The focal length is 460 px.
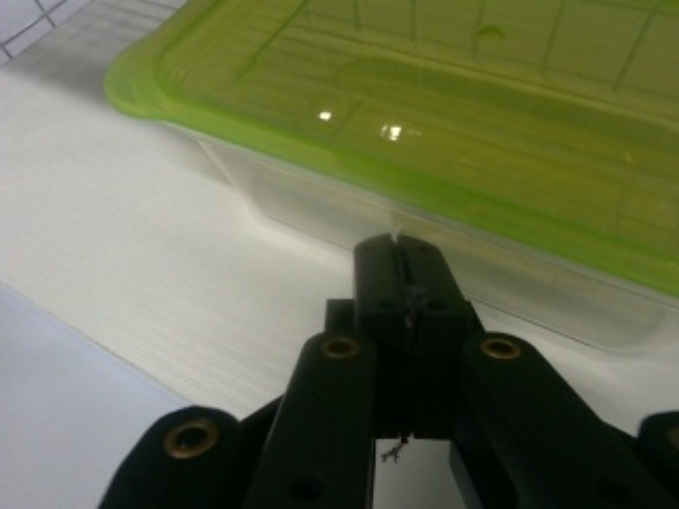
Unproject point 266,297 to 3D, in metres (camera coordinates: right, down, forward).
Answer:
(-0.020, 0.012, 0.129)

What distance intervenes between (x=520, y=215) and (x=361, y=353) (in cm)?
3.4

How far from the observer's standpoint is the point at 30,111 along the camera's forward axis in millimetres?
184

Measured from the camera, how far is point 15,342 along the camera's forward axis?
14.6 cm

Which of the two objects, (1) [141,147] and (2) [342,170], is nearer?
(2) [342,170]

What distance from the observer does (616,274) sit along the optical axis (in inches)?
2.73

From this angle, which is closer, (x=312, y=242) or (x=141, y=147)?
(x=312, y=242)

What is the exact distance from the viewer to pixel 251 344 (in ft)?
0.400

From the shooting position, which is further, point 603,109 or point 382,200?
point 603,109

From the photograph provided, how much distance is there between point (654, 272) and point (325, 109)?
12.5 centimetres

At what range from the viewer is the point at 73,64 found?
198 millimetres

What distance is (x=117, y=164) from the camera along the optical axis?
0.162 metres

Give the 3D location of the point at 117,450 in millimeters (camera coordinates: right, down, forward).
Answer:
(-60, 53, 125)

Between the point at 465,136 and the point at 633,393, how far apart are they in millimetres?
91

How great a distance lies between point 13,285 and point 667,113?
213 millimetres

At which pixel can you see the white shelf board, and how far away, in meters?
(111, 264), 0.140 meters

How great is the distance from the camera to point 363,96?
6.66 inches

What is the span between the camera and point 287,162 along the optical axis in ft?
0.297
